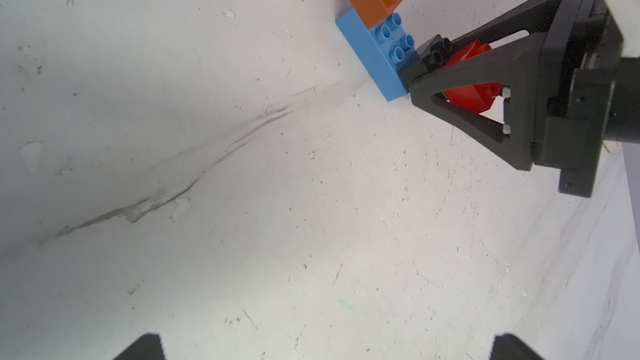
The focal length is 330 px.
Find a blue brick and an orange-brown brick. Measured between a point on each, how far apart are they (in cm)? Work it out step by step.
Blue brick: pixel (384, 48), depth: about 21.8 cm
Orange-brown brick: pixel (374, 2), depth: about 19.9 cm
Offset in the image plane: about 2.1 cm
Depth offset = 21.8 - 19.9 = 1.9 cm
Total distance = sqrt(offset in the image plane^2 + depth offset^2) = sqrt(2.1^2 + 1.9^2) = 2.8 cm
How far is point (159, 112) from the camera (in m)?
0.152
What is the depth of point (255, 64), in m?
0.183
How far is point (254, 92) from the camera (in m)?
0.180
